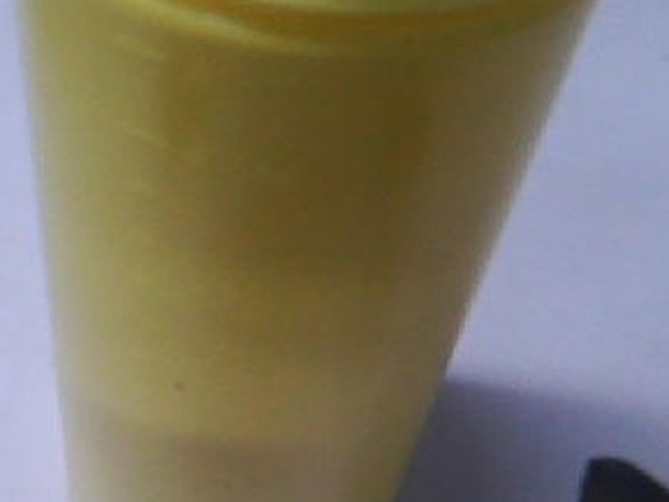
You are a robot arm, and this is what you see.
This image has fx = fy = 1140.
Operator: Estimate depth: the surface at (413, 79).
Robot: About 110 millimetres.
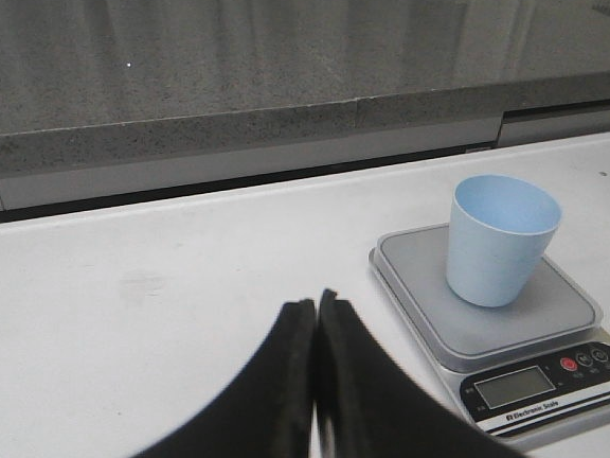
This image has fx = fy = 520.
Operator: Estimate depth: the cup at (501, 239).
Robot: About 352 millimetres.
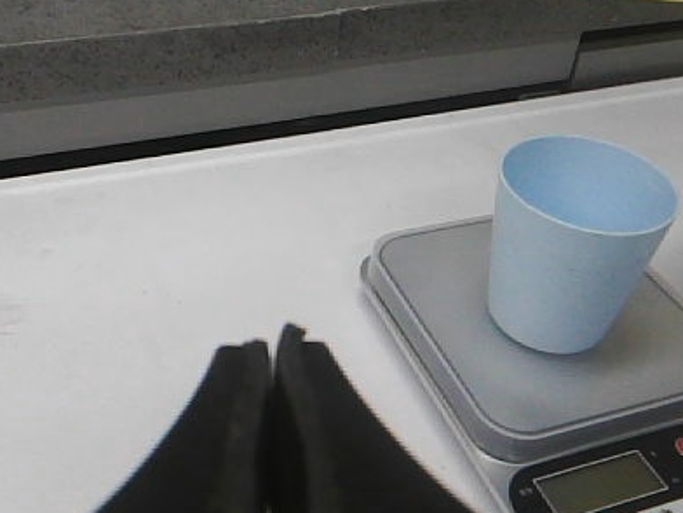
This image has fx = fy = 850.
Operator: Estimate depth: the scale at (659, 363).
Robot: About 425 millimetres.
